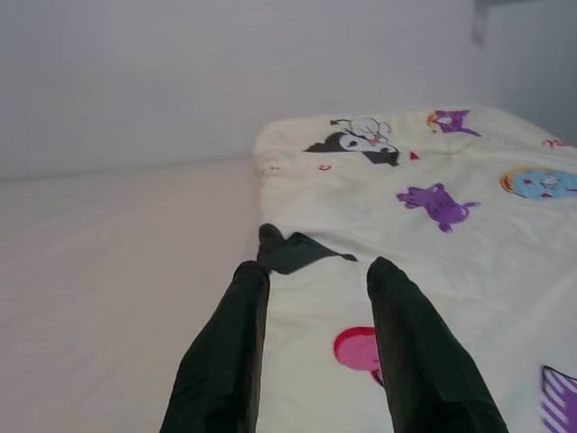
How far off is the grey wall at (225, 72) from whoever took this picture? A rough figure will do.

848 mm

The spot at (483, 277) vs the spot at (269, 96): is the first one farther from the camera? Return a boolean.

false

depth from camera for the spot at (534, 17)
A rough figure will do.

836 mm

